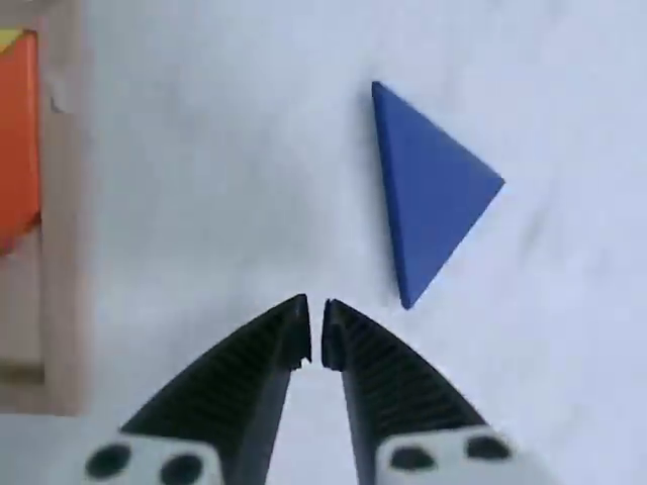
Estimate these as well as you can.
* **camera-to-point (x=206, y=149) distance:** 5.3 in
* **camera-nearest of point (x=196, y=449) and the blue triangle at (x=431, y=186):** Point (x=196, y=449)
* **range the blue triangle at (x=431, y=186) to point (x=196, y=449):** 3.6 in
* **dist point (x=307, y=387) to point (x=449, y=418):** 2.9 in
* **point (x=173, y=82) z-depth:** 5.2 in
